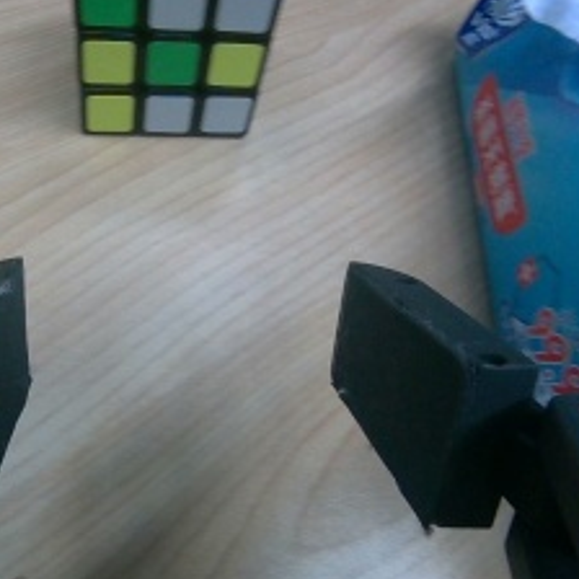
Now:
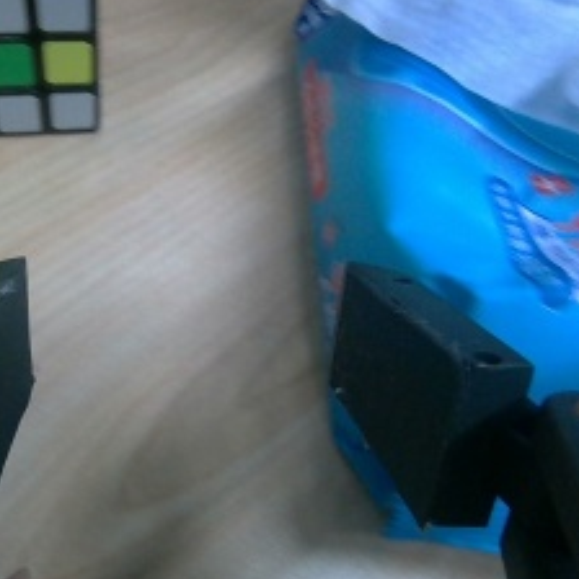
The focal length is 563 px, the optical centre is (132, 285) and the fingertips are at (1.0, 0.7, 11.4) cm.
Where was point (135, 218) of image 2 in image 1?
[291, 234]
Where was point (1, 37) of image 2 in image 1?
[172, 34]
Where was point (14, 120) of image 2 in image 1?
[163, 120]
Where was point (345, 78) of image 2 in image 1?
[549, 101]
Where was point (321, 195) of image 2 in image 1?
[514, 228]
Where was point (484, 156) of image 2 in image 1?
out of view
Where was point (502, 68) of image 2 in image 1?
out of view
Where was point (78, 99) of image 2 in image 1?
[236, 103]
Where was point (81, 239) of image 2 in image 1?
[235, 253]
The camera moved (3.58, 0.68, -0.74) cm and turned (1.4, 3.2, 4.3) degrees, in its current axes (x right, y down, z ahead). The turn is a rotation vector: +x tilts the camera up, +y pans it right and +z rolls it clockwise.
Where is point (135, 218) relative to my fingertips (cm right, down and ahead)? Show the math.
In image 1: (291, 234)
Lens distortion: small
With the camera's turn undone = (291, 234) rotated by (-1.4, -3.2, -4.3) degrees = (254, 238)
Parallax in x = 254 - 135 = 119 px
Pixels from centre = 254 - 132 = 122 px
Depth = (focal length * move right - pixels from centre * move ahead) / parallax = (563 * 3.58 - 122 * (-0.74)) / 119 = (2015.54 - (-90.28)) / 119 = 2105.82 / 119 = 17.7 cm
Right of the camera = (x - centre x) * depth / focal length = (135 - 132) * 17.7 / 563 = 0.1 cm
Down from the camera = (y - centre y) * depth / focal length = (218 - 285) * 17.7 / 563 = -2.1 cm
Offset = (right, down, depth) - fingertips = (0.1, -2.1, 17.7) - (1.0, 0.7, 11.4) = (-0.9, -2.8, 6.3) cm
If I closed now, would that point be between the fingertips? no
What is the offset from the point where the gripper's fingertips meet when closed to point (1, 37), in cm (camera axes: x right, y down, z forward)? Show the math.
In image 1: (172, 34)
Lens distortion: small
With the camera's turn undone = (172, 34) rotated by (-1.4, -3.2, -4.3) degrees = (122, 50)
Parallax in x = 122 - 1 = 121 px
Pixels from centre = 122 - 132 = -10 px
Depth = (focal length * move right - pixels from centre * move ahead) / parallax = (563 * 3.58 - (-10) * (-0.74)) / 121 = (2015.54 - 7.4) / 121 = 2008.14 / 121 = 16.6 cm
Right of the camera = (x - centre x) * depth / focal length = (1 - 132) * 16.6 / 563 = -3.9 cm
Down from the camera = (y - centre y) * depth / focal length = (37 - 285) * 16.6 / 563 = -7.3 cm
Offset = (right, down, depth) - fingertips = (-3.9, -7.3, 16.6) - (1.0, 0.7, 11.4) = (-4.9, -8.0, 5.2) cm
If I closed now, would that point be between the fingertips? no
